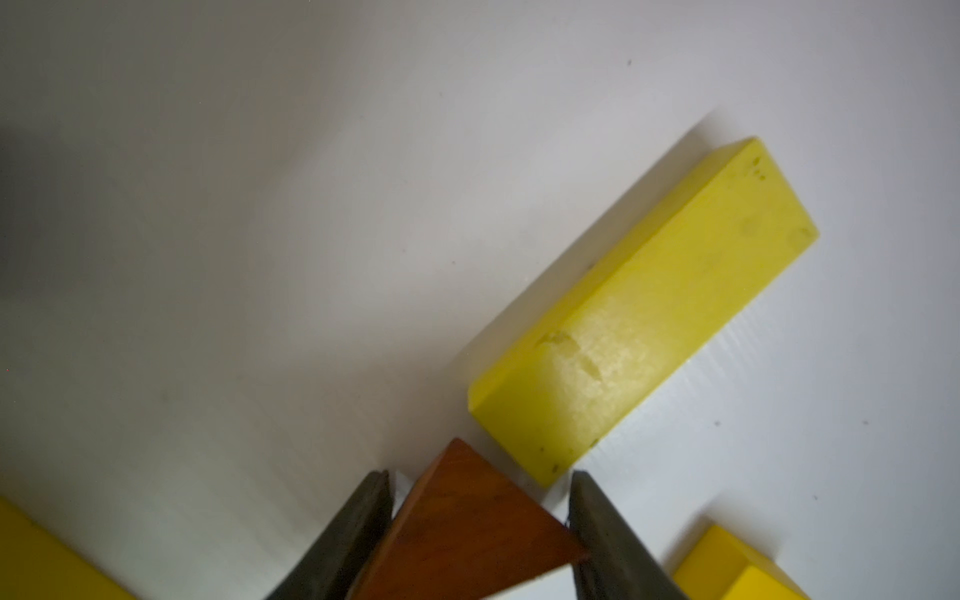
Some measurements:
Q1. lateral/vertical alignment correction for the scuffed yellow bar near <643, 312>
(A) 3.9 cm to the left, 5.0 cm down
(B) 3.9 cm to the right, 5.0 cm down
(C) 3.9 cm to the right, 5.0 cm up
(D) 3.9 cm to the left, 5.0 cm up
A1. (C)

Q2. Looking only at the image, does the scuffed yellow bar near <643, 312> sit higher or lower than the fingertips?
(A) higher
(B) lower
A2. (A)

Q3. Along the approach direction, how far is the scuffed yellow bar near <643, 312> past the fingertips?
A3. 0.7 cm

